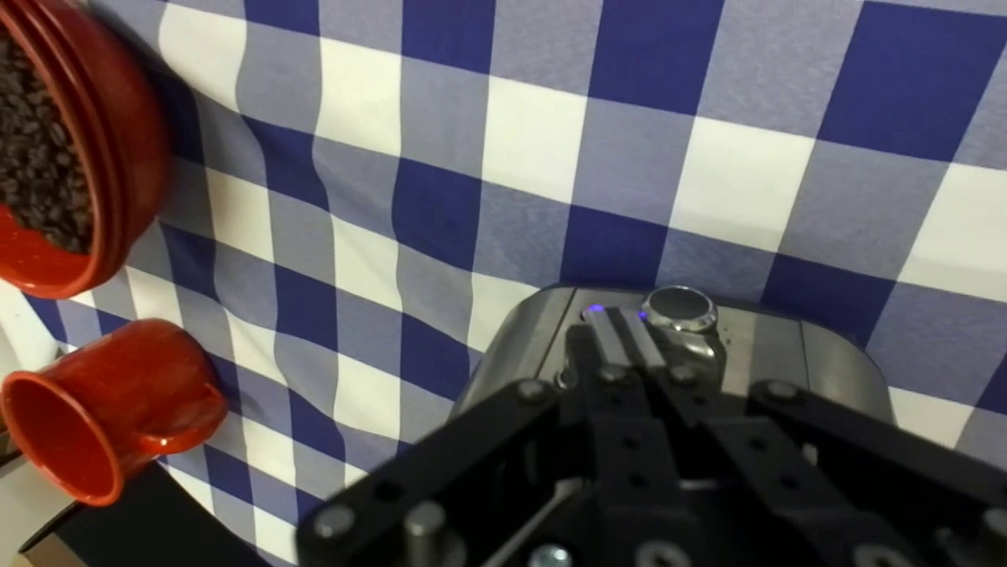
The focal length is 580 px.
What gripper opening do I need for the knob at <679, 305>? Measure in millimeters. approximately 25 millimeters
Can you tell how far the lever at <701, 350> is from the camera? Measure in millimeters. approximately 193 millimeters
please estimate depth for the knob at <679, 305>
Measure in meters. approximately 0.201 meters
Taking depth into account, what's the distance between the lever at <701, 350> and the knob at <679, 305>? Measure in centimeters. approximately 1.7 centimeters
